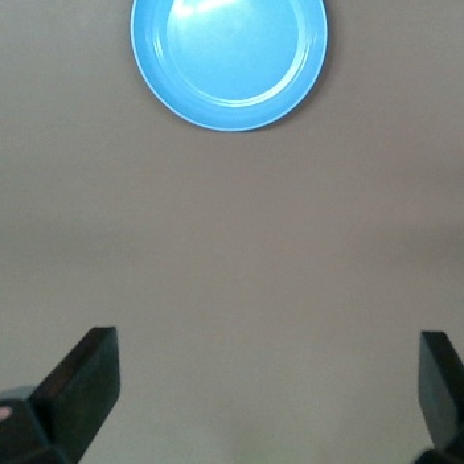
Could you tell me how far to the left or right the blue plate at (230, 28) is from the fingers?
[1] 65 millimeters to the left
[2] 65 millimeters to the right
1
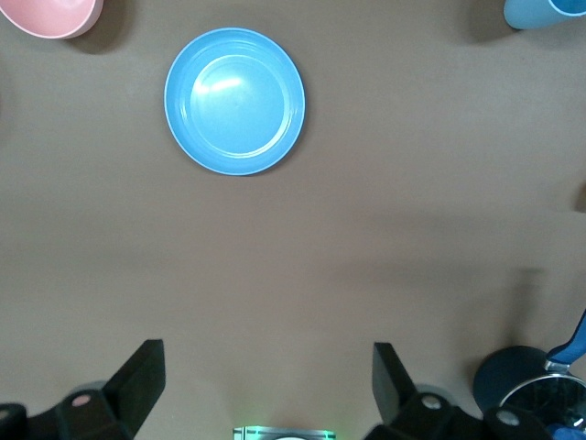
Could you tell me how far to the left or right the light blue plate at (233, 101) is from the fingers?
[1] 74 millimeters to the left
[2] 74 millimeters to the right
1
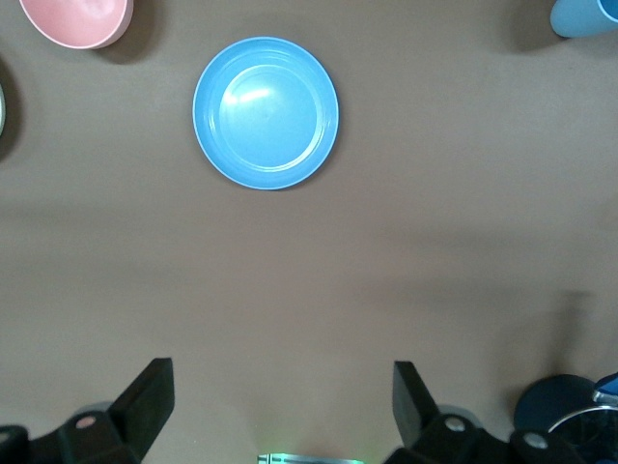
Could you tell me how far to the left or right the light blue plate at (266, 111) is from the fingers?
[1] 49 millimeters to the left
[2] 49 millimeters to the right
1
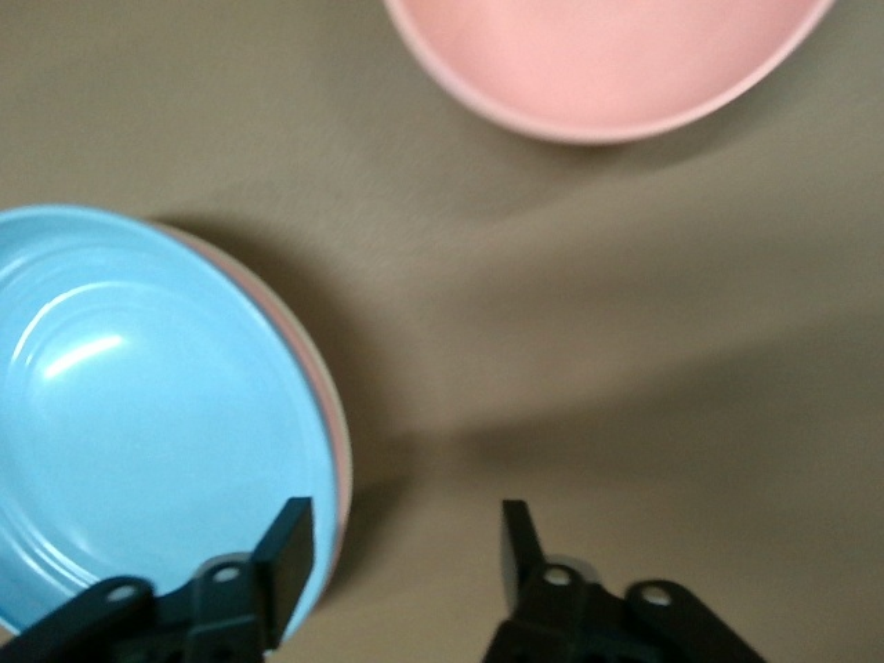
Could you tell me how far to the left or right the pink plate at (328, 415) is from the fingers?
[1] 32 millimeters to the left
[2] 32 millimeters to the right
1
